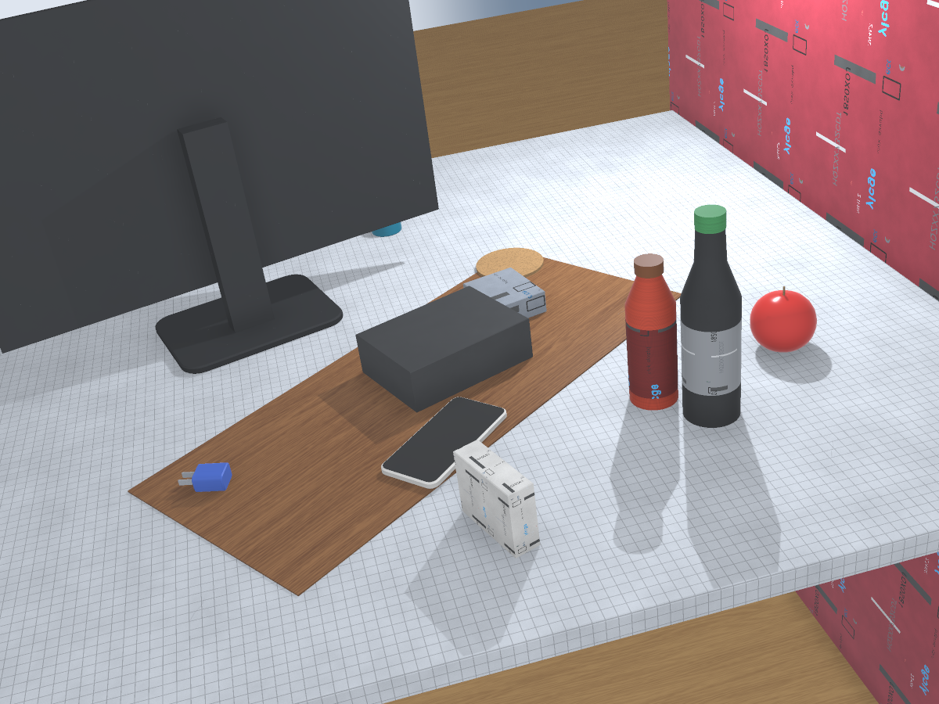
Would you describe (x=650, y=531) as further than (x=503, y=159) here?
No

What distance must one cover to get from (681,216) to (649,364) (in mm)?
502

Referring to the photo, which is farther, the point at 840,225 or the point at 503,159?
the point at 503,159

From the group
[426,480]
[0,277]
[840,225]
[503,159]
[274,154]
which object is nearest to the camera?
[426,480]

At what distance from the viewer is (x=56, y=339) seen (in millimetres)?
1475

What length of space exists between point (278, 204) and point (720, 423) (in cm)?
63.1

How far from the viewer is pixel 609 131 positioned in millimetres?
1910

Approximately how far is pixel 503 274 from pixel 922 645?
78.2 cm

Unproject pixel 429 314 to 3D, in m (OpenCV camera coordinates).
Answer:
(-0.048, -0.044, 1.293)

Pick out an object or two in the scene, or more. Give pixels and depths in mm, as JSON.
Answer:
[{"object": "monitor", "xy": [199, 162], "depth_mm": 1295}, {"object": "box", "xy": [497, 498], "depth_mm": 974}]

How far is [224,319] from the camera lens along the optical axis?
1.45m

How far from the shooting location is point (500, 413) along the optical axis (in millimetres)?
1177

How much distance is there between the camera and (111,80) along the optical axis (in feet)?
4.05

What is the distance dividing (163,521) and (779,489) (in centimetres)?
60.9

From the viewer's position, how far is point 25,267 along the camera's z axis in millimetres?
1271

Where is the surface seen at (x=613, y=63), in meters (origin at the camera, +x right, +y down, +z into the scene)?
(0.621, -1.248, 4.704)

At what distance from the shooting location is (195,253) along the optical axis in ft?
4.48

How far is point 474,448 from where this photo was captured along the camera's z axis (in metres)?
1.02
